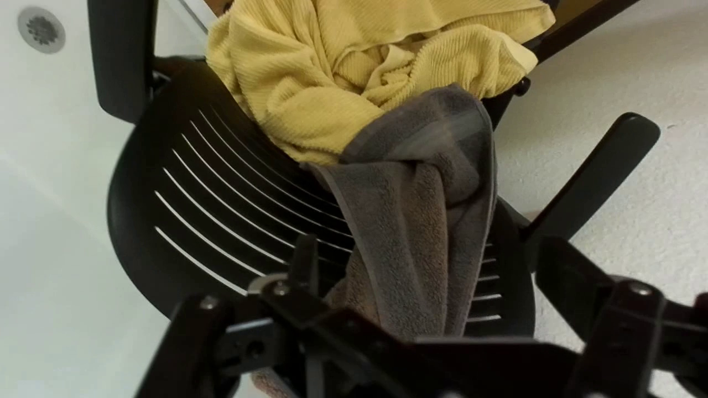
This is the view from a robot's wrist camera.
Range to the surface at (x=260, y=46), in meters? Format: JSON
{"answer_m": 0.535}
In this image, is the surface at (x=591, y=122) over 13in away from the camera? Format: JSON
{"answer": true}
